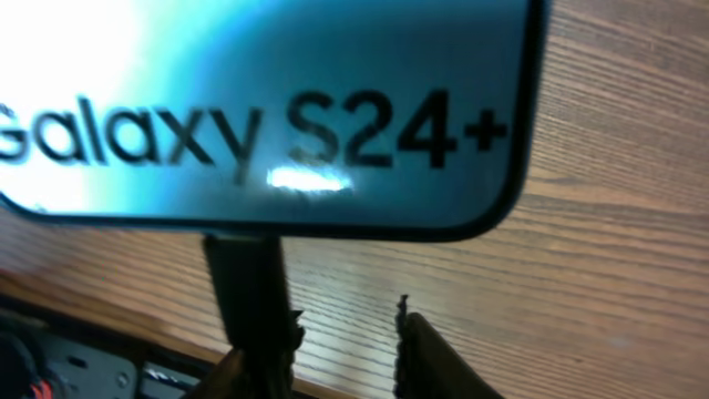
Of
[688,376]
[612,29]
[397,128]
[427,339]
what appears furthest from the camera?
[688,376]

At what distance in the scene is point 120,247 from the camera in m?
0.269

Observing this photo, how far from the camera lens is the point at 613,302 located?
236mm

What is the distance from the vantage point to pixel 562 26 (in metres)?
0.215

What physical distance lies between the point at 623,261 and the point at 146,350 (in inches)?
13.46

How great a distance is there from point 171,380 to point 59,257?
13.0 cm

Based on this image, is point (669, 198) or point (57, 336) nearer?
point (669, 198)

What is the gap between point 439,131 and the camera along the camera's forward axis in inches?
1.67

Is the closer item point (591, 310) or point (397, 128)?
point (397, 128)

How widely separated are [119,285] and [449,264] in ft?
0.814

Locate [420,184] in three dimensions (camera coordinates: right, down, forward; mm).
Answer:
(9, -2, 45)

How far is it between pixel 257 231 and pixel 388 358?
0.241m

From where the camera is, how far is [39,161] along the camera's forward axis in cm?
5.0

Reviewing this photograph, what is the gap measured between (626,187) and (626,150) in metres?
0.024

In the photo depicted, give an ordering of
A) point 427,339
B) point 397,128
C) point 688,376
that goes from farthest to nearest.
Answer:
1. point 688,376
2. point 427,339
3. point 397,128

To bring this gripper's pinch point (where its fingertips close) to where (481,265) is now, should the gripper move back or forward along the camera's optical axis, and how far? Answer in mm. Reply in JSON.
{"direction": "forward", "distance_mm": 147}

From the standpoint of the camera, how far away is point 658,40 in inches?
8.28

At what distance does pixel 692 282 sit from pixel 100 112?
0.318 m

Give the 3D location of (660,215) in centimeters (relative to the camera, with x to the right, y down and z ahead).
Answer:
(19.6, 1.1, 22.5)

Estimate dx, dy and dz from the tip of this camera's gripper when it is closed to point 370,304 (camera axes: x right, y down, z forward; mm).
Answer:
(14, 40, 160)

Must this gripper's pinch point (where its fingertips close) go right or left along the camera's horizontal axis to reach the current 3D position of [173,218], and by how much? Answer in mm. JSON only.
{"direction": "left", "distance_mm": 25}

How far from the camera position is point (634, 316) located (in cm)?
23.6

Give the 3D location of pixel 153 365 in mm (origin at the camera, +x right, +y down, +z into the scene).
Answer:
(-145, 123, 262)

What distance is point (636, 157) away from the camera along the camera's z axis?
22.1cm

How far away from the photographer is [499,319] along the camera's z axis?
0.247 meters

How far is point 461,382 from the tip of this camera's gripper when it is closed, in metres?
0.040
